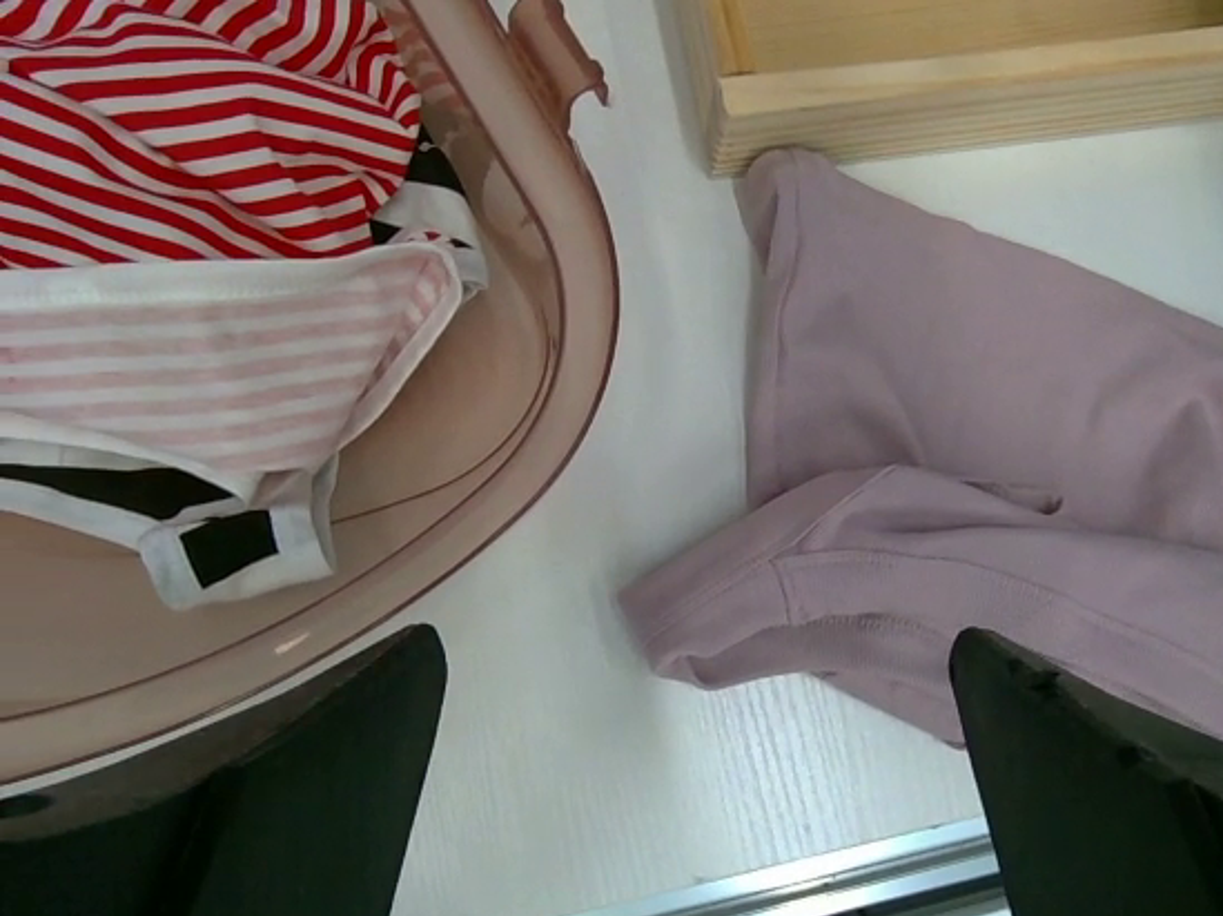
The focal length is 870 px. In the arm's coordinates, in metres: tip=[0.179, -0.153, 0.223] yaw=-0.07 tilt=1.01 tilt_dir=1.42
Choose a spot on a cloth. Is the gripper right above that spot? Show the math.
Cloth: at (181, 440)
Spot straight below the gripper: (642, 660)
Error right in the image ≈ -0.154 m
Error up in the image ≈ 0.068 m
Image right, in the arm's axes = (cos(yaw), sin(yaw)) = (cos(-0.07), sin(-0.07)) = (0.998, -0.070)
Image up, in the arm's axes = (-sin(yaw), cos(yaw)) = (0.070, 0.998)
Move = error right · image right + error up · image up = -0.154 · (0.998, -0.070) + 0.068 · (0.070, 0.998) = (-0.149, 0.079) m
Target = tip + move = (0.179, -0.153) + (-0.149, 0.079) = (0.030, -0.074) m
Length of the move = √((-0.149)² + 0.079²) = 0.169 m
Lined up (within 0.02 m)? 0.169 ≥ 0.02, so no
